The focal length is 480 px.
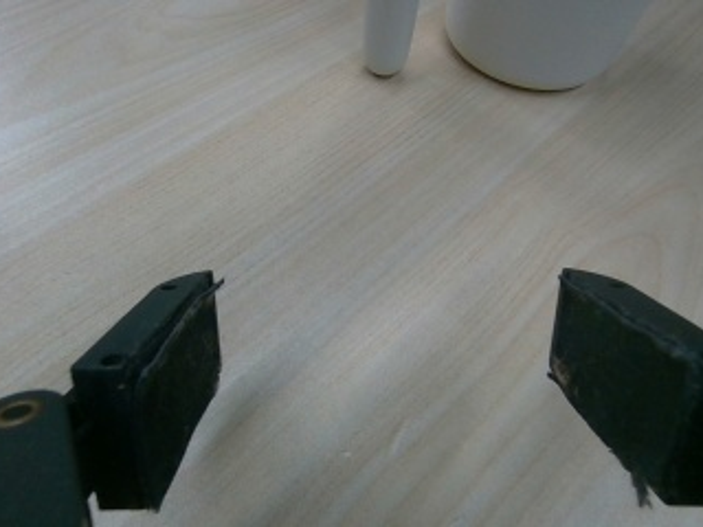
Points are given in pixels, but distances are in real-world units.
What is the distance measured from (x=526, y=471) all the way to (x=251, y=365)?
0.072 meters

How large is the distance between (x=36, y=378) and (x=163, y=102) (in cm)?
10.2

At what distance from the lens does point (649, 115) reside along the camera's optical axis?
0.186 metres

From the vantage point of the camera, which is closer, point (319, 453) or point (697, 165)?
point (319, 453)

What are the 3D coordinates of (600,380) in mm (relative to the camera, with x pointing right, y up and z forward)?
(41, -20, 79)

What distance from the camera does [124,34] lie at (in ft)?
0.615

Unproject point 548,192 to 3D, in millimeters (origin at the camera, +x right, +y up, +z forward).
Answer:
(67, 24, 162)

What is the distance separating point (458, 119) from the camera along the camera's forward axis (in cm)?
17.7

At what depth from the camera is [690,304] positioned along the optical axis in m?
0.143

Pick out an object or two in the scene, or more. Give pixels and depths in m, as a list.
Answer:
- mug (543, 42): 0.169 m

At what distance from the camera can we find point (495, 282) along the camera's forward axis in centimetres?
14.2

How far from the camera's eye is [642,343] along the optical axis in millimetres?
69

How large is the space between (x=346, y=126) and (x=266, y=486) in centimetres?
11.9

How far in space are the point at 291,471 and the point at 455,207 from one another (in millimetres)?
93

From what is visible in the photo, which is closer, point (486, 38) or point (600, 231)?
point (600, 231)

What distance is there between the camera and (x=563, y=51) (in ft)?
0.560

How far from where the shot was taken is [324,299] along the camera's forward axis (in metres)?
0.134

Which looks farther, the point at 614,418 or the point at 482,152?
the point at 482,152
